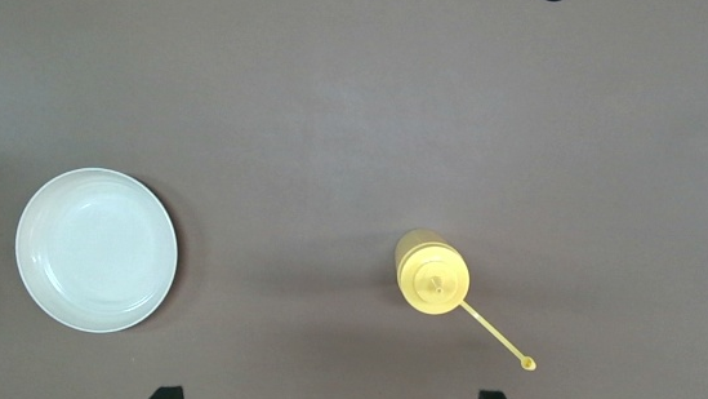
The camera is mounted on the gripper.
Q1. Give your best guess for how wide the plate at (97, 251) is.
[A] 4.8 cm
[B] 9.8 cm
[C] 19.9 cm
A1. [C] 19.9 cm

Q2. I'd like the distance from the camera to the plate at (97, 251).
[A] 110.2 cm
[B] 61.0 cm
A2. [B] 61.0 cm

